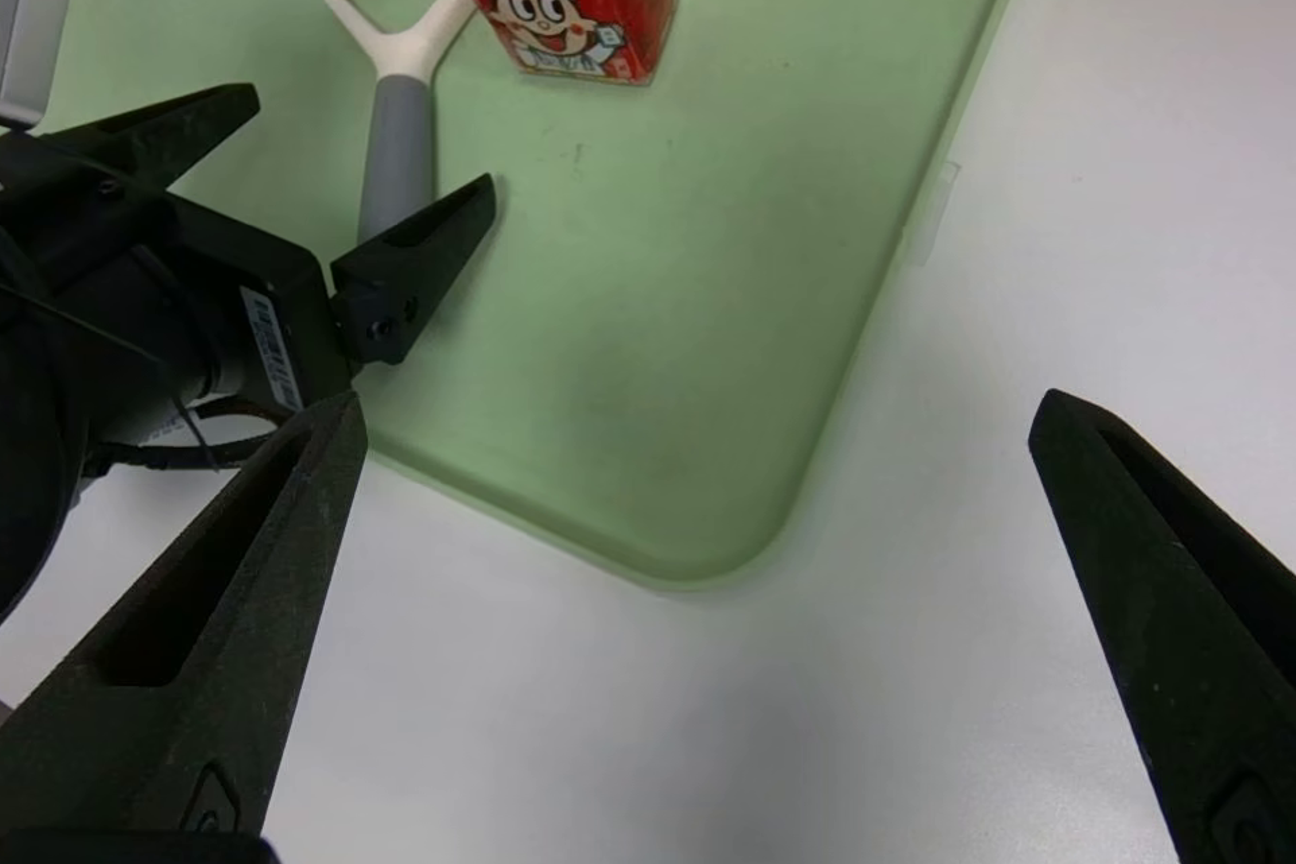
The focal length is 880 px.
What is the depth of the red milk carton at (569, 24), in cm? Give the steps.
Physical size ≈ 5.2 cm
Endpoints: (493, 24), (668, 24)
Apparent size = 668 - 493 = 175 px
Distance = focal length · physical size / apparent size = 880 · 5.2 / 175 = 26.1 cm
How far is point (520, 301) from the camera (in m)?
0.275
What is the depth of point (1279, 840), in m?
0.067
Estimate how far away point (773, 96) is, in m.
0.258
